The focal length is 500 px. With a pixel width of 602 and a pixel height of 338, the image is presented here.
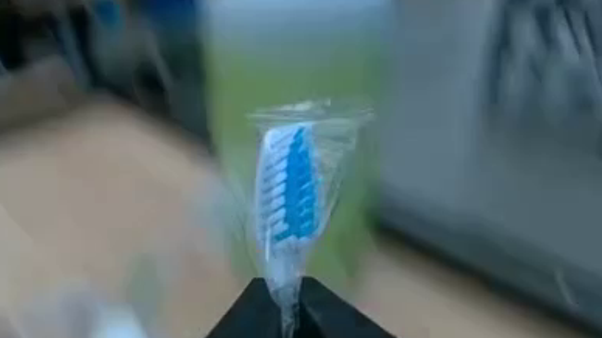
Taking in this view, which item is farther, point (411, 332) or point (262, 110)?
point (411, 332)

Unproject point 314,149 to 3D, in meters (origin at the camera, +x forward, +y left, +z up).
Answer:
(0.113, -0.003, 0.004)

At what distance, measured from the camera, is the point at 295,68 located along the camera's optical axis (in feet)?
0.871

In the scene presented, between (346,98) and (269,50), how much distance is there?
5.0 cm

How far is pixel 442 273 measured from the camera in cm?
39.7

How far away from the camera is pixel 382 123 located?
0.307 meters

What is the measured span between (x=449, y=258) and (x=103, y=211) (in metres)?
0.323

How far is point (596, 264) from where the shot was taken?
1.681 metres

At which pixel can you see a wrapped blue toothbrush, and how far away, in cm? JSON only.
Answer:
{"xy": [281, 196], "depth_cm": 10.7}

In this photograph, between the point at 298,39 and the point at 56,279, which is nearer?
the point at 298,39

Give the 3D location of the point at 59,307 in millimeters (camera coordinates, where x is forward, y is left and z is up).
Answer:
(362, 188, -108)

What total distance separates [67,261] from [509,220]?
176.2 centimetres

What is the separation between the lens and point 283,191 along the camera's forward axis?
10.7cm

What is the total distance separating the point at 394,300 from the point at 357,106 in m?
0.163

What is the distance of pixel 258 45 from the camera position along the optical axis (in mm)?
264

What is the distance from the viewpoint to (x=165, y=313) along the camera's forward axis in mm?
359

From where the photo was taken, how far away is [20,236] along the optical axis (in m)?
0.444

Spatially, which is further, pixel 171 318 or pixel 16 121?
pixel 16 121
